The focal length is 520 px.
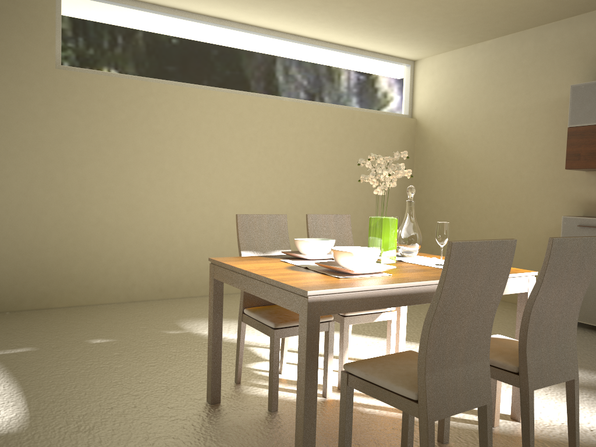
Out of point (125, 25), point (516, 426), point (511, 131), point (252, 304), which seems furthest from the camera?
point (511, 131)

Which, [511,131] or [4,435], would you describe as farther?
[511,131]

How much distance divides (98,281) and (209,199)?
54.7 inches

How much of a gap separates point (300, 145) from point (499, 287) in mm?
4415

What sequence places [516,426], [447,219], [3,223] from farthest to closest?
[447,219] → [3,223] → [516,426]

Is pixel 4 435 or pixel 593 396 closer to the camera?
pixel 4 435

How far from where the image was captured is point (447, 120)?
21.5 ft

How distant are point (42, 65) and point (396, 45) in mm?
3953

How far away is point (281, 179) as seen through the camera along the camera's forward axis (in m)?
5.98

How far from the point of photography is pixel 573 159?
480 cm

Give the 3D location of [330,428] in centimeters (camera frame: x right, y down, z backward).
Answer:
(16, 101, -255)

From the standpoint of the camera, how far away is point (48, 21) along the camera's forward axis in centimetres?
462

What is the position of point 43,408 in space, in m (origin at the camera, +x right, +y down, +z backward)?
(-1.31, 0.96, -2.67)

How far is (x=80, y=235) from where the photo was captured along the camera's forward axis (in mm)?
4892

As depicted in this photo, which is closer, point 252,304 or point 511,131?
point 252,304

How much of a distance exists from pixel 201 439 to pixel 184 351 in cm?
133

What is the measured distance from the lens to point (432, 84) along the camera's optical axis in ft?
22.2

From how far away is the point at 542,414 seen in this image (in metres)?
2.80

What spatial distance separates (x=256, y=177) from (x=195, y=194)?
75 centimetres

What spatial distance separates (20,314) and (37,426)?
2.42 m

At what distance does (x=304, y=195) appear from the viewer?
6.15 metres

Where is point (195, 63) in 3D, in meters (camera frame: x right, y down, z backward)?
(-1.08, -1.70, -5.47)

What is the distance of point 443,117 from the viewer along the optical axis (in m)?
6.60
